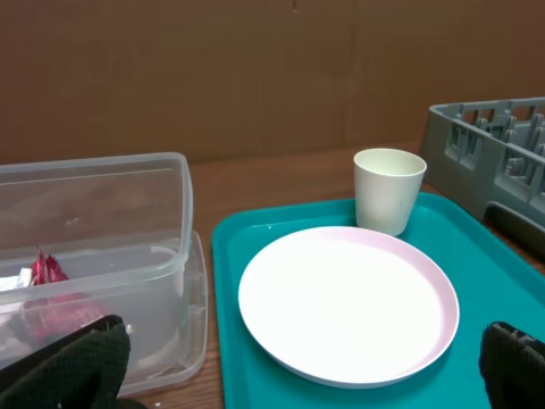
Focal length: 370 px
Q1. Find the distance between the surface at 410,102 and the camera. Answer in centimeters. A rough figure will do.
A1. 66 centimeters

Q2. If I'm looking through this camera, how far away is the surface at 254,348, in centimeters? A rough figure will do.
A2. 30 centimeters

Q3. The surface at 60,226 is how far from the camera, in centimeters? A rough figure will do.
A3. 39 centimeters

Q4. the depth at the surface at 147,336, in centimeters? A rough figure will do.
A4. 25 centimeters

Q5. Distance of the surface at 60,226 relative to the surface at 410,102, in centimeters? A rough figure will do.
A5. 58 centimeters

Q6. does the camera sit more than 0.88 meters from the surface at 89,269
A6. no

